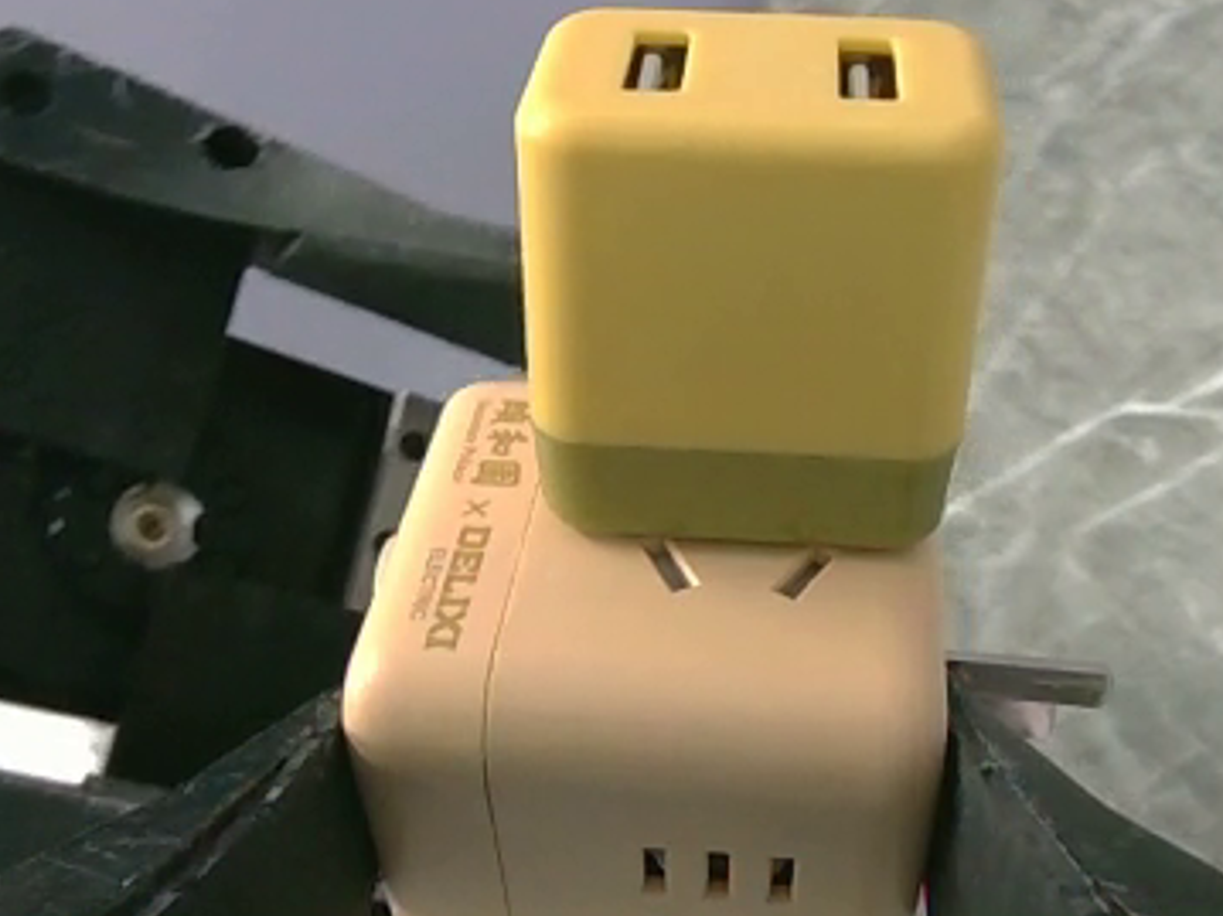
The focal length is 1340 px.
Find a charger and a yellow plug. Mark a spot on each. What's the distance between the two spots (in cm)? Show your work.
Charger: pixel (652, 757), depth ≈ 12.3 cm
Yellow plug: pixel (757, 192), depth ≈ 10.7 cm
Difference across the image ≈ 4.8 cm
Depth difference = 12.3 - 10.7 = 1.6 cm
Straight-line distance = √(difference across the image² + depth difference²) = √(4.8² + 1.6²) = 5.1 cm
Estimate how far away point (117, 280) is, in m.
0.222
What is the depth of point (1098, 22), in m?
0.425
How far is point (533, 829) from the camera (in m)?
0.130
